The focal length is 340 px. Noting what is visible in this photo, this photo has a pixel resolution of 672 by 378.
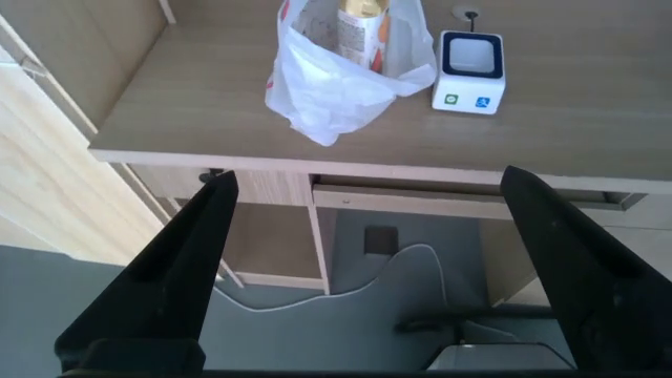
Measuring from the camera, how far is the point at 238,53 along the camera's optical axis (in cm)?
62.8

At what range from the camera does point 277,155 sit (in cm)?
48.6

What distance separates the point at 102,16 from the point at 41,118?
184mm

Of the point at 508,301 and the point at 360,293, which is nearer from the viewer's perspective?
the point at 508,301

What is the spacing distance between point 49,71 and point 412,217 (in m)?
1.06

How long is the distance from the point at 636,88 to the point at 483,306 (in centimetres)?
72.2

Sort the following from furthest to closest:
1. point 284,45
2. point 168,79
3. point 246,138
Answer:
point 168,79, point 246,138, point 284,45

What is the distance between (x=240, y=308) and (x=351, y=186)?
706mm

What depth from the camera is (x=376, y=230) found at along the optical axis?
4.007 feet

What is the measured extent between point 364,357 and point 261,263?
0.40 metres

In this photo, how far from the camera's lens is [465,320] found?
103.9 centimetres

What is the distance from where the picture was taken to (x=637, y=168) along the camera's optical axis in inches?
18.38

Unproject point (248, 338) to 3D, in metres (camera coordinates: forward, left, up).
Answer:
(1.031, 0.255, -0.424)

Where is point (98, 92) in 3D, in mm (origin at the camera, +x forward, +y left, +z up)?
(553, 379, 166)

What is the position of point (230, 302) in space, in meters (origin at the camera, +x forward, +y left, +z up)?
(1.093, 0.326, -0.336)

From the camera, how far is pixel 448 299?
107.6 centimetres

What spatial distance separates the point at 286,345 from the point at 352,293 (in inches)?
9.86

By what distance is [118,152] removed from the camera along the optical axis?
50.5cm

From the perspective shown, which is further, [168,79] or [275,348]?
[275,348]

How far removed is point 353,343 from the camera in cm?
101.2

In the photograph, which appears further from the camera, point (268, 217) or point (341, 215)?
point (341, 215)

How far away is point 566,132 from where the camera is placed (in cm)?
50.3

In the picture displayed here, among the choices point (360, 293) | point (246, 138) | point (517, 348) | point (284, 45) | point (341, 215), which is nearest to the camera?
point (284, 45)
